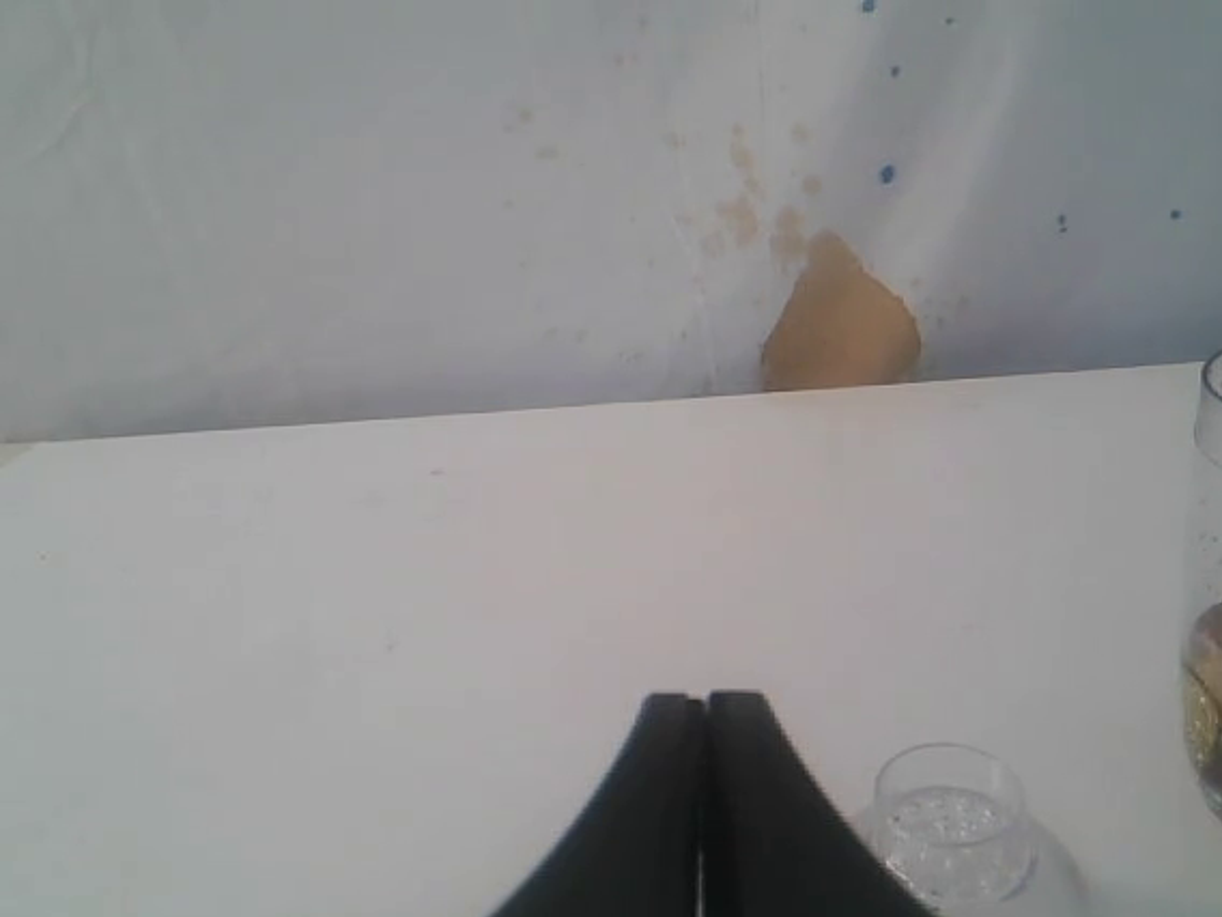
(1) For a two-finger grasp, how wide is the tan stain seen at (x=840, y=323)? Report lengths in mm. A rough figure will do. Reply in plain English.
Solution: The tan stain seen at (x=840, y=323) has a width of 81 millimeters.
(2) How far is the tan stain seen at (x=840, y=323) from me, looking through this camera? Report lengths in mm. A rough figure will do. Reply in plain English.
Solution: The camera sees the tan stain seen at (x=840, y=323) at a depth of 694 millimeters.
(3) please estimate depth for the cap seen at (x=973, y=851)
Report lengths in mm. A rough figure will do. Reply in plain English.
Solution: The cap seen at (x=973, y=851) sits 291 millimeters from the camera.
